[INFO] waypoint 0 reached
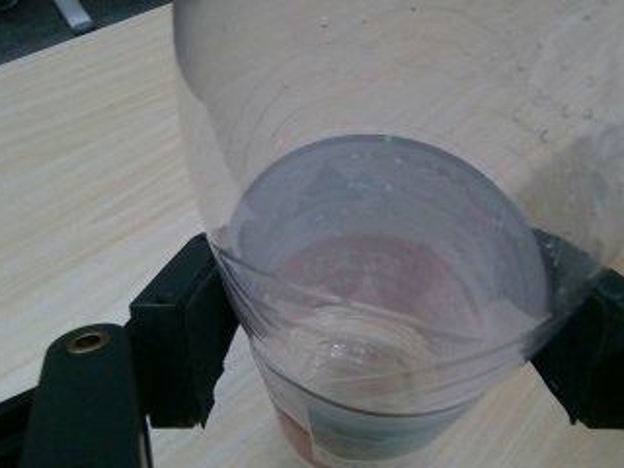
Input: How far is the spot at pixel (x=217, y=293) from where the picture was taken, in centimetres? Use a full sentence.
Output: As far as I can tell, the spot at pixel (x=217, y=293) is 8 cm from the camera.
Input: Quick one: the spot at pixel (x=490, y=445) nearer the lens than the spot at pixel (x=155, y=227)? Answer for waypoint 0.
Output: yes
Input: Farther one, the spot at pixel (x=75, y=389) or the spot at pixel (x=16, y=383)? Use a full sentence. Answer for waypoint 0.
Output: Of the spot at pixel (x=75, y=389) and the spot at pixel (x=16, y=383), the one sitting further away is the spot at pixel (x=16, y=383).
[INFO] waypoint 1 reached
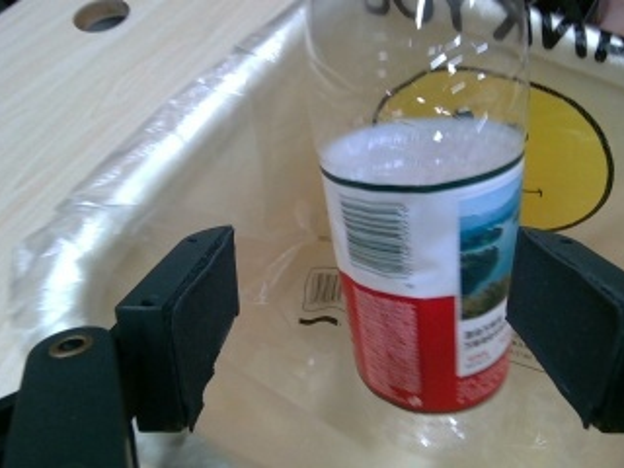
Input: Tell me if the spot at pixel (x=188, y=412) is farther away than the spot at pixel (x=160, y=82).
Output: no
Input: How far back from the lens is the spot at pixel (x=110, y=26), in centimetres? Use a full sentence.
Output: Along the camera's viewing axis, the spot at pixel (x=110, y=26) is 39 cm out.
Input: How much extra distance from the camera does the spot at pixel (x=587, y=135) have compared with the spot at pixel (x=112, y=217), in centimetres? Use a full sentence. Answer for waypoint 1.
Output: From the camera, the spot at pixel (x=587, y=135) is more distant than the spot at pixel (x=112, y=217) by 4 cm.
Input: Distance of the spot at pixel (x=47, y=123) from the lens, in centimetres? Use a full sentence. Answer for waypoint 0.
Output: The camera sees the spot at pixel (x=47, y=123) at a depth of 29 cm.
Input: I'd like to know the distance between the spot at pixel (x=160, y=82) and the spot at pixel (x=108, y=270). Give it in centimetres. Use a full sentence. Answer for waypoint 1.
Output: The straight-line distance between the spot at pixel (x=160, y=82) and the spot at pixel (x=108, y=270) is 28 cm.
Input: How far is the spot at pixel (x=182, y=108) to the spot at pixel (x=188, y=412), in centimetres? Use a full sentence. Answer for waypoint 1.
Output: The spot at pixel (x=188, y=412) lies at a distance from the spot at pixel (x=182, y=108) of about 8 cm.
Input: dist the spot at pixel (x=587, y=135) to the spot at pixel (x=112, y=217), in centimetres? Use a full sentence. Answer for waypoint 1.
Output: distance from the spot at pixel (x=587, y=135) to the spot at pixel (x=112, y=217) is roughly 15 cm
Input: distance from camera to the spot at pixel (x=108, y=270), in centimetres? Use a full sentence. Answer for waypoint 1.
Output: The z-distance from the camera to the spot at pixel (x=108, y=270) is 10 cm.
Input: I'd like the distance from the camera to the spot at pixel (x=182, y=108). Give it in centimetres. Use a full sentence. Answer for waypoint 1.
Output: Looking through the camera, the spot at pixel (x=182, y=108) is about 12 cm away.
